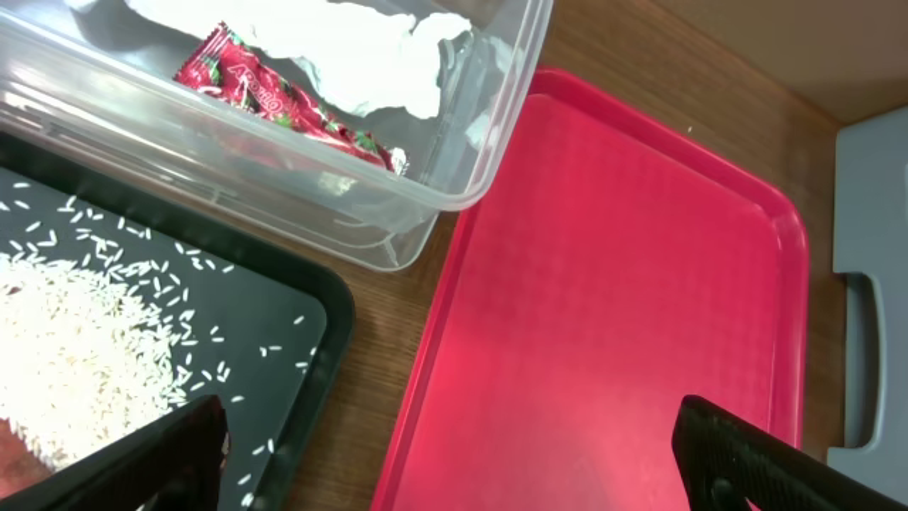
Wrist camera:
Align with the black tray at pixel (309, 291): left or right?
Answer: left
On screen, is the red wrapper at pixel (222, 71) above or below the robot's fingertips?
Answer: above
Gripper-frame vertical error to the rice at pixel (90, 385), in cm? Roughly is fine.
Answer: down by 8
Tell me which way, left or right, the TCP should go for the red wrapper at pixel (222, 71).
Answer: left
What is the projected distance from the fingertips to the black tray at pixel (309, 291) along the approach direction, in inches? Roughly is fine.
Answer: 6
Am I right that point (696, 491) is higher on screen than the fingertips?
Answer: no
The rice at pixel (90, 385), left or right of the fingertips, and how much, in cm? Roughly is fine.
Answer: left by 17
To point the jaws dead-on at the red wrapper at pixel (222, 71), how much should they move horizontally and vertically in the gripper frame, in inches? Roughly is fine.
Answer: left by 5, then up by 2
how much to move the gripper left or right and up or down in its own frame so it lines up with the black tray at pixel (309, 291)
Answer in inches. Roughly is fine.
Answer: left by 3, then down by 2
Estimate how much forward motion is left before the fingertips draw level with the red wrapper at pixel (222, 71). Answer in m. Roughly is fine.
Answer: 0.20
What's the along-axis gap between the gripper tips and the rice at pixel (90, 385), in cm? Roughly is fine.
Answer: 9
